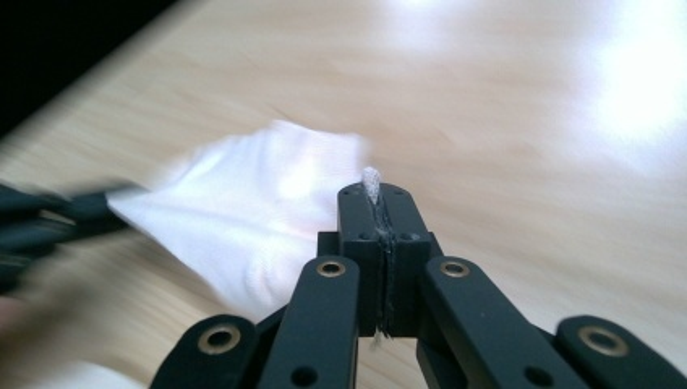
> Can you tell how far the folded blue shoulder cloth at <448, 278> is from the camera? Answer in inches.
I'd need a view that shows the folded blue shoulder cloth, and this one doesn't.
